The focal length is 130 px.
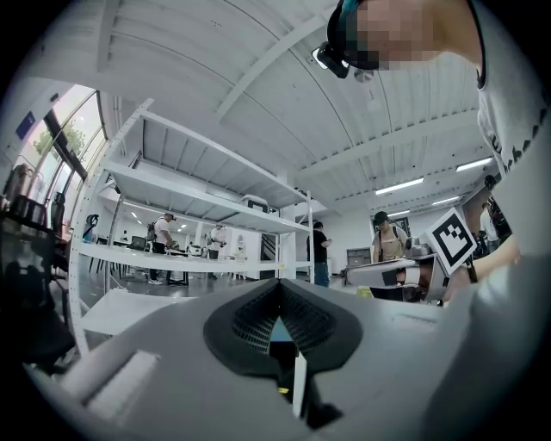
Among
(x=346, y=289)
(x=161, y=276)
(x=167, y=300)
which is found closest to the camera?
(x=167, y=300)

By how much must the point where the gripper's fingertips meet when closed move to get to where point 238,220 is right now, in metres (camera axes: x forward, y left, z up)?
(1.126, 0.388, 0.028)

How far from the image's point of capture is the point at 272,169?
7.391 feet

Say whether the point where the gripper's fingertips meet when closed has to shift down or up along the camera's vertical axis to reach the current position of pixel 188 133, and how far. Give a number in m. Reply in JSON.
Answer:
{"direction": "up", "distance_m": 0.617}

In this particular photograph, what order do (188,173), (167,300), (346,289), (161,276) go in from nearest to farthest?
(167,300) → (188,173) → (161,276) → (346,289)

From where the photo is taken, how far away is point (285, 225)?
1290mm

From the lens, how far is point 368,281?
154 millimetres

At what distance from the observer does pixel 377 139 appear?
1.644 meters

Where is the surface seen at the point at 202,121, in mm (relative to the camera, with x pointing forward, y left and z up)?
(1329, 972, 1278)

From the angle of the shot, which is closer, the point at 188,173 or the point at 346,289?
the point at 188,173

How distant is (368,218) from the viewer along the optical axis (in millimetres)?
4477

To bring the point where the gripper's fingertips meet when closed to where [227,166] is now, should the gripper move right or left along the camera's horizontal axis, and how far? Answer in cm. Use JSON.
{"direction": "left", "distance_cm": 44.7}

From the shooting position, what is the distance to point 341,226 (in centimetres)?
488.0

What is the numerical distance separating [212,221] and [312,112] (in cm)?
186.5

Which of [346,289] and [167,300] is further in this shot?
[346,289]

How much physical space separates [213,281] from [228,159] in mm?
3240

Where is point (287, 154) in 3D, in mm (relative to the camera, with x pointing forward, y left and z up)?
(2220, -201, 1163)

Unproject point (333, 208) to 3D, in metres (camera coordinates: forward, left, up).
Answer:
(4.229, -1.938, 0.326)

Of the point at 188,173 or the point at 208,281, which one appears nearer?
the point at 188,173

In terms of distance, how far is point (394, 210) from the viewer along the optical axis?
169.44 inches

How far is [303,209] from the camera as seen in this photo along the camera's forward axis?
4953mm

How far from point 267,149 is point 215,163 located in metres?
1.274

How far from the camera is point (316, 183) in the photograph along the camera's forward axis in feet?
10.343

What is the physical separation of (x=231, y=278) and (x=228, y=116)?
393.8 centimetres

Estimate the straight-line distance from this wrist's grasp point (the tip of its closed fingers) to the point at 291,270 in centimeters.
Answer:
180.8

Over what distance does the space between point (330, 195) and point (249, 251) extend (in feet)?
10.031

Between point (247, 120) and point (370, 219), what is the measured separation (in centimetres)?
557.5
